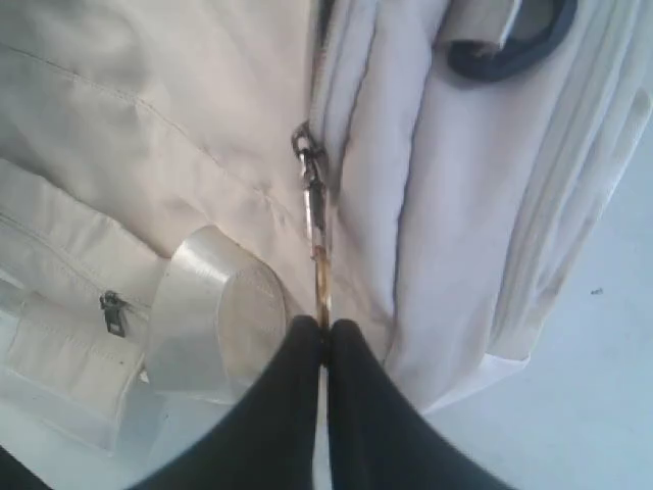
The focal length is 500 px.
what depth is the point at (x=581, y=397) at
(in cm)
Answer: about 30.7 centimeters
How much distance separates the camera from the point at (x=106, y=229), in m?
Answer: about 0.284 meters
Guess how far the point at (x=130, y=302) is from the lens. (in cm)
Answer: about 27.0 centimeters
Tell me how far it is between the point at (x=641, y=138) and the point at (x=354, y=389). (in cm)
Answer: about 30.6 centimeters
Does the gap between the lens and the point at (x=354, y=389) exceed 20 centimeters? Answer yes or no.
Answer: no
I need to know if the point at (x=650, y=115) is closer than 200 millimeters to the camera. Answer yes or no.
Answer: no
